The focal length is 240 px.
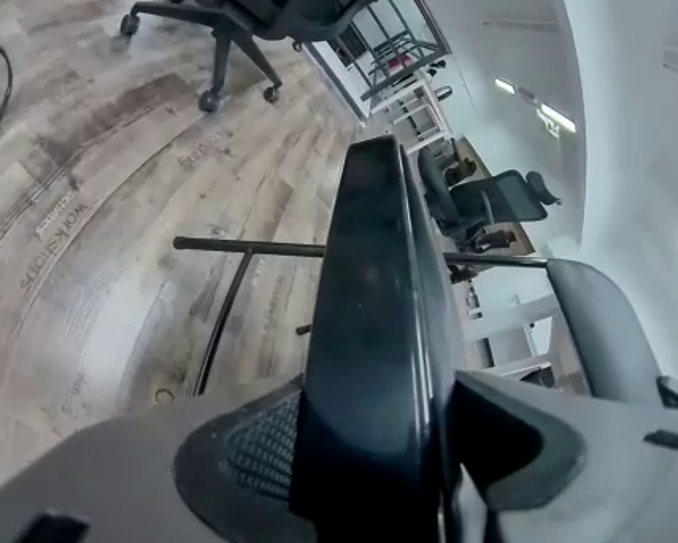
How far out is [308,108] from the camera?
4.071 ft

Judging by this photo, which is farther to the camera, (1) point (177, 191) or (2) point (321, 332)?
(1) point (177, 191)

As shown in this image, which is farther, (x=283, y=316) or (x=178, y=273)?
(x=283, y=316)

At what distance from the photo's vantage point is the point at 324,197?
42.07 inches

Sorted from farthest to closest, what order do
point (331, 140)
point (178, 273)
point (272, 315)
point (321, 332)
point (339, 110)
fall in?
point (339, 110), point (331, 140), point (272, 315), point (178, 273), point (321, 332)

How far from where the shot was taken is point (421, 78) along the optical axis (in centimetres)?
213.5

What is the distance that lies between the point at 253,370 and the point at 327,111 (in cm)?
159.8

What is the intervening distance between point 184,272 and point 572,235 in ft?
16.996

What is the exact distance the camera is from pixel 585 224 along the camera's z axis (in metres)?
2.512

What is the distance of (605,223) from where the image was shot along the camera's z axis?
7.814ft

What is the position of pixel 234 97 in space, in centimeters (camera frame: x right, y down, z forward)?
(-42.1, -64.1, 77.0)

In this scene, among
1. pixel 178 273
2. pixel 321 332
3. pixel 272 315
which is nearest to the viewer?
pixel 321 332

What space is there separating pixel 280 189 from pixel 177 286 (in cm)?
50.2

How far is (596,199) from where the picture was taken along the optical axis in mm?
2134

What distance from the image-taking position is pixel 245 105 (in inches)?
31.88

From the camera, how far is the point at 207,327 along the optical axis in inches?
19.94

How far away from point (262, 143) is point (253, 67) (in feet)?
1.632

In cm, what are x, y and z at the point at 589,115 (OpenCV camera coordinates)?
(261.1, -168.4, 139.4)

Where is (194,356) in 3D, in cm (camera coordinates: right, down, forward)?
(-30.0, 17.4, 46.4)

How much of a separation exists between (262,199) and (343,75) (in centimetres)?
191.2

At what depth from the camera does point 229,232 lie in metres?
0.627

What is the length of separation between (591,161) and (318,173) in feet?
10.949
